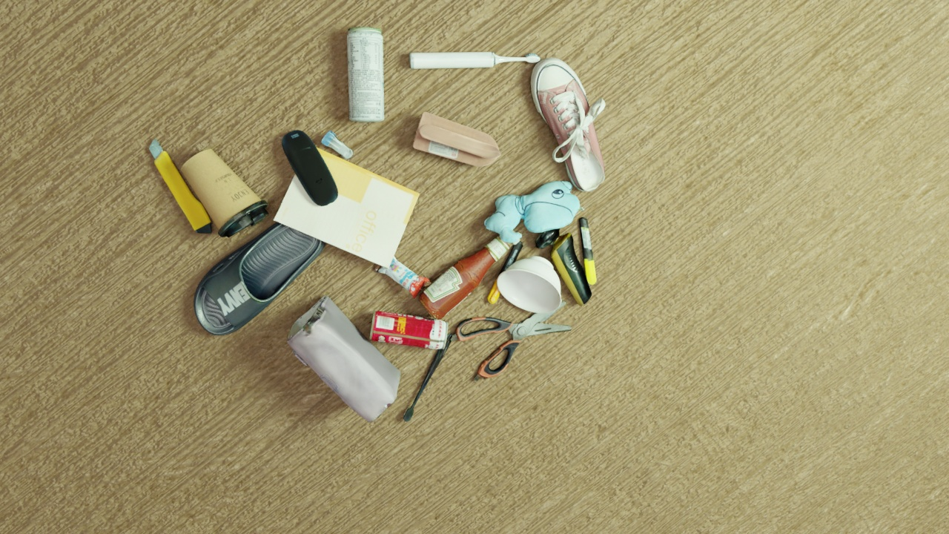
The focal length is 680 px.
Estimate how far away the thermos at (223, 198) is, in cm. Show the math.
Edge pixels: (200, 151), (247, 227)
True size across the view ~ 14.5 cm
Size in pixels = sqrt((247 - 200)**2 + (227 - 151)**2) = 89 px
Depth = focal length * true size / size in pixels = 680 * 14.5 / 89 = 110.8 cm
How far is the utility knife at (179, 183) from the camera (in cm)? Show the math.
Edge pixels: (152, 141), (208, 233)
True size across the view ~ 18.0 cm
Size in pixels = sqrt((208 - 152)**2 + (233 - 141)**2) = 108 px
Depth = focal length * true size / size in pixels = 680 * 18.0 / 108 = 113.3 cm
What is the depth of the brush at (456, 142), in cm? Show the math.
Edge pixels: (416, 130), (500, 155)
True size across the view ~ 14.8 cm
Size in pixels = sqrt((500 - 416)**2 + (155 - 130)**2) = 88 px
Depth = focal length * true size / size in pixels = 680 * 14.8 / 88 = 114.4 cm
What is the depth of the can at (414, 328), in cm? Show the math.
Edge pixels: (371, 325), (447, 336)
True size across the view ~ 13.6 cm
Size in pixels = sqrt((447 - 371)**2 + (336 - 325)**2) = 77 px
Depth = focal length * true size / size in pixels = 680 * 13.6 / 77 = 120.1 cm
